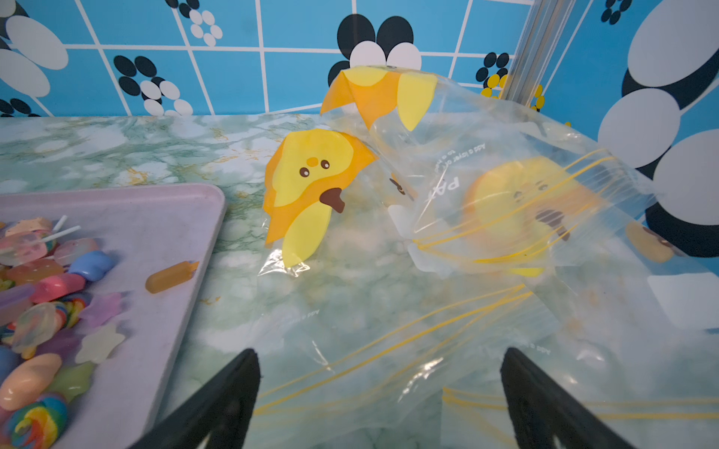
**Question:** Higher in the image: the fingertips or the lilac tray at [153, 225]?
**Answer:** the lilac tray at [153, 225]

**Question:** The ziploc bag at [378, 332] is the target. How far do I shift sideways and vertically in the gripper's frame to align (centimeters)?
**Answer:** 0.2 centimeters right, then 5.4 centimeters down

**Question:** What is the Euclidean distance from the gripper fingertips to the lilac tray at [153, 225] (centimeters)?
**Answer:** 22.9 centimeters

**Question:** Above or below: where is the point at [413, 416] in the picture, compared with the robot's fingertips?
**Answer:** below

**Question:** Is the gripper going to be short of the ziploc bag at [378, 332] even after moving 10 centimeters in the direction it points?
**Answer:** no

